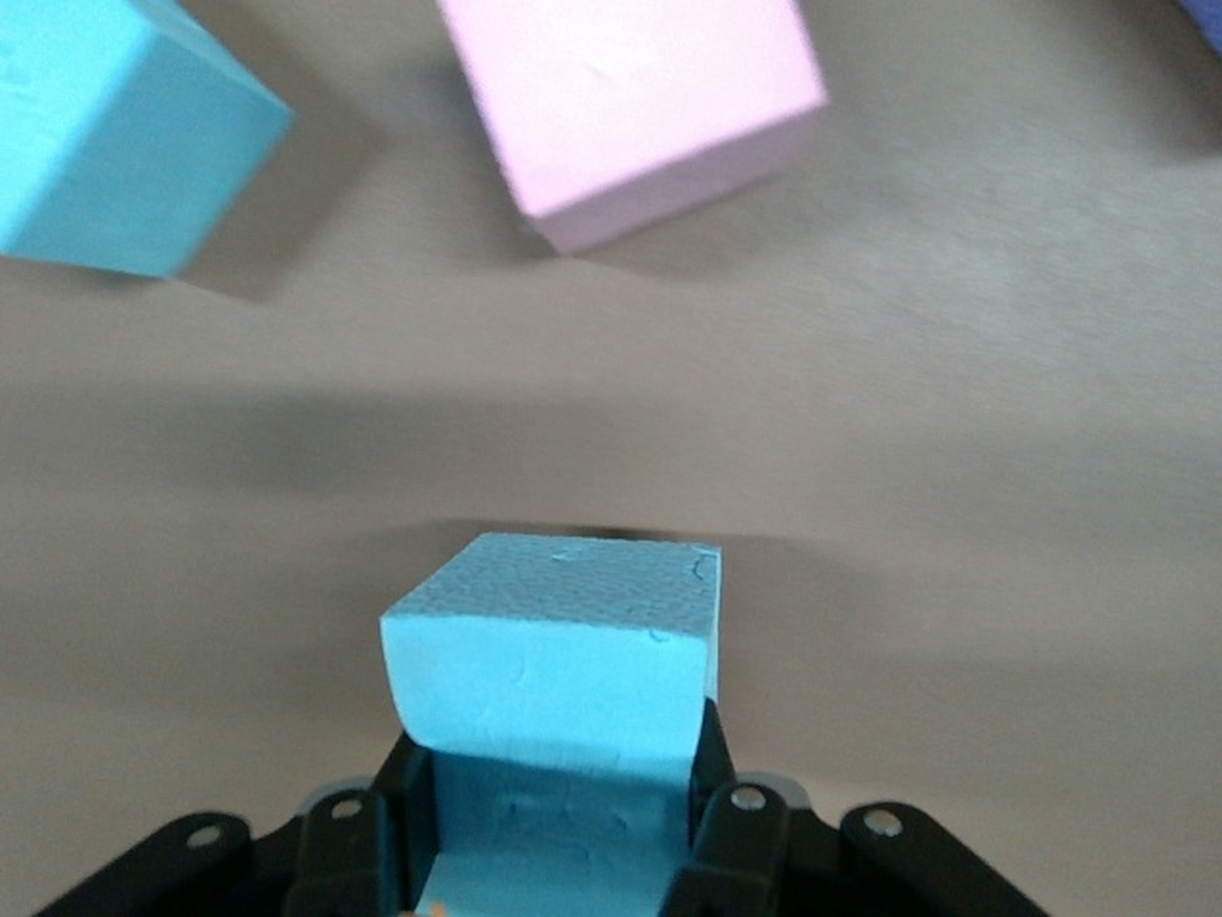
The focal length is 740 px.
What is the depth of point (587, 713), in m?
0.12
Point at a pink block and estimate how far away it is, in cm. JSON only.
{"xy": [631, 109], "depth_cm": 14.3}
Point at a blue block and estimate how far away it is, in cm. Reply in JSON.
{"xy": [554, 660], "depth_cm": 12.2}
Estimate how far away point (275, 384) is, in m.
0.22
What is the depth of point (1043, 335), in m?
0.20
